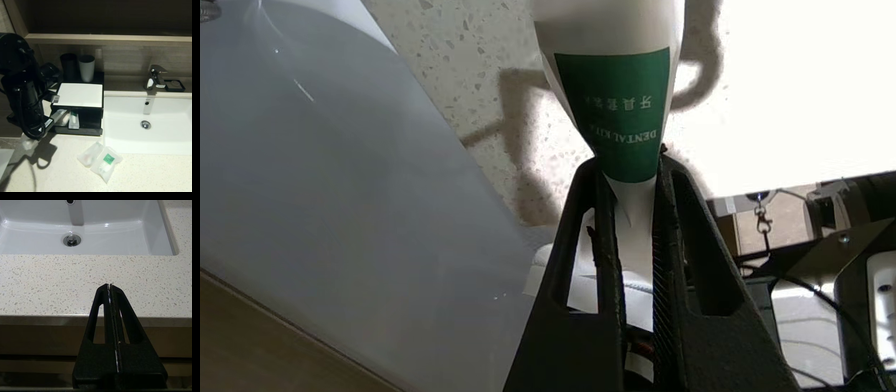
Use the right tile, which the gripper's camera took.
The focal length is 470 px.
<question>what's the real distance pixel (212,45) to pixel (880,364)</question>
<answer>Approx. 108.8 cm</answer>
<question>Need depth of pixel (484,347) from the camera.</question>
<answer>Approx. 142.8 cm</answer>
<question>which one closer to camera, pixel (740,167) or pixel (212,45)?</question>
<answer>Pixel (740,167)</answer>
